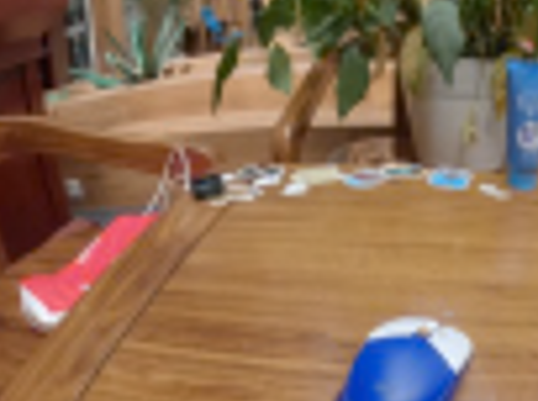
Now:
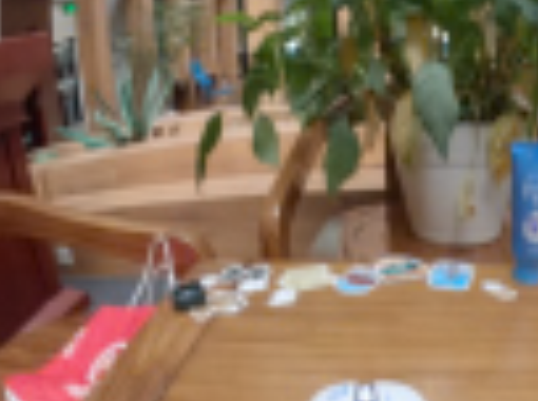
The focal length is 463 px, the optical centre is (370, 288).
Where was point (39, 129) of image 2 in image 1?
[49, 72]
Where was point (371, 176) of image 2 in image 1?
[379, 115]
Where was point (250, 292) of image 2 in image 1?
[265, 186]
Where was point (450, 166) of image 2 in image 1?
[456, 96]
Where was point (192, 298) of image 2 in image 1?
[210, 189]
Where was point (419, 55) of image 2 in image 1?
out of view
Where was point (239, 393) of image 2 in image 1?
[253, 258]
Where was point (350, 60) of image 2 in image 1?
out of view
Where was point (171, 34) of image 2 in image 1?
out of view
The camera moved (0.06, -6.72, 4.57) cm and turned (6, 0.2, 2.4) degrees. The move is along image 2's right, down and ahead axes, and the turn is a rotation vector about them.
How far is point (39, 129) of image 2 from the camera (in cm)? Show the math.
Match in image 1: (49, 72)
Lens distortion: too large to triangulate
Depth by eye ≈ 435.4 cm
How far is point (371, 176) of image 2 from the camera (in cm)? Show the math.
Match in image 1: (379, 115)
Lens distortion: too large to triangulate
Depth by eye ≈ 154.1 cm
